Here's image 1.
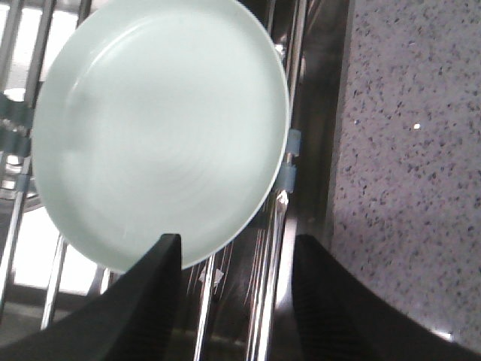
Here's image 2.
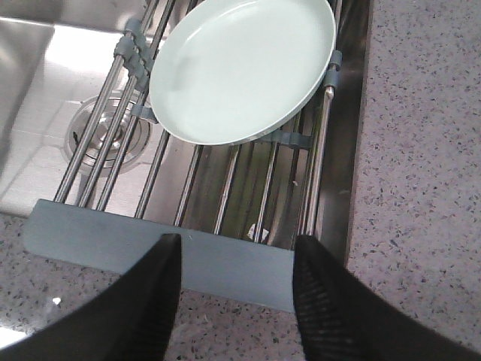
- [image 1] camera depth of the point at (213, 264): 242 millimetres
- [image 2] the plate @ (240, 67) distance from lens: 364 millimetres
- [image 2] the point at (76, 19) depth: 586 millimetres
